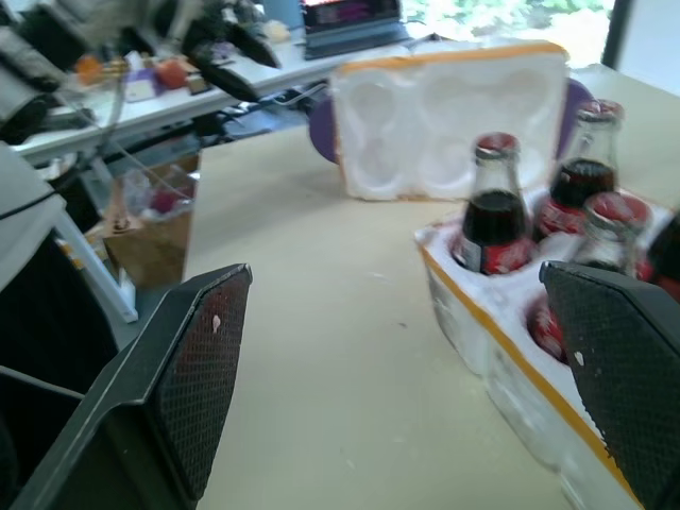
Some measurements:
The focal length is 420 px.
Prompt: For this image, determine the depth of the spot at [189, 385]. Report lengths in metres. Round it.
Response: 0.06

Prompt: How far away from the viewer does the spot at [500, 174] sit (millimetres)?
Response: 280

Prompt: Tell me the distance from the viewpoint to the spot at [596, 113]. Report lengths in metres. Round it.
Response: 0.29

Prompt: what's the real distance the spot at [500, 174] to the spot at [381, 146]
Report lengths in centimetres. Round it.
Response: 25

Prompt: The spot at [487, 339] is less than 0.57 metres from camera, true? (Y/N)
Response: Y

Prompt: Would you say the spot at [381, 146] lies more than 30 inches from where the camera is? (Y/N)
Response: N

